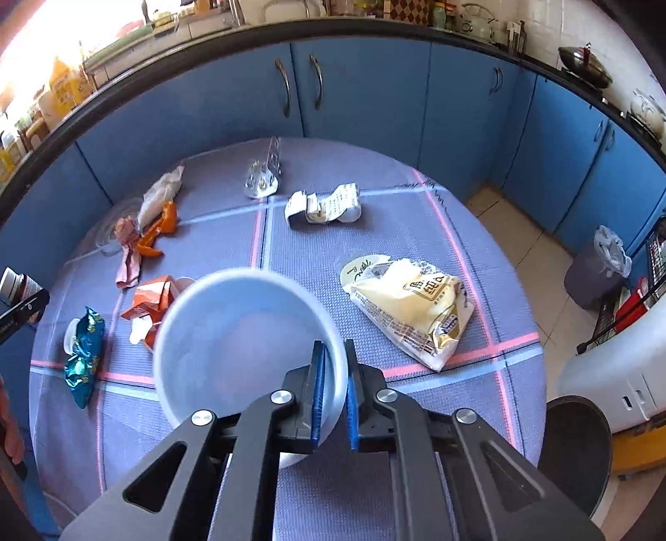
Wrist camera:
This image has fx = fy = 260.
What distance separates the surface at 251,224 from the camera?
Roughly 22.2 cm from the viewpoint.
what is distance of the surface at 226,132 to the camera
Estimated at 34.7 cm.
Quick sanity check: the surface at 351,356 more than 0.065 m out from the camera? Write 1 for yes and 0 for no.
1
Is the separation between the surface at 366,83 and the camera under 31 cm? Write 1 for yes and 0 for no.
0
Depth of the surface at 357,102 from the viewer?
I'd say 43.9 cm.
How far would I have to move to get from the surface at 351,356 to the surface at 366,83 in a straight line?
Roughly 54.5 cm in a straight line.
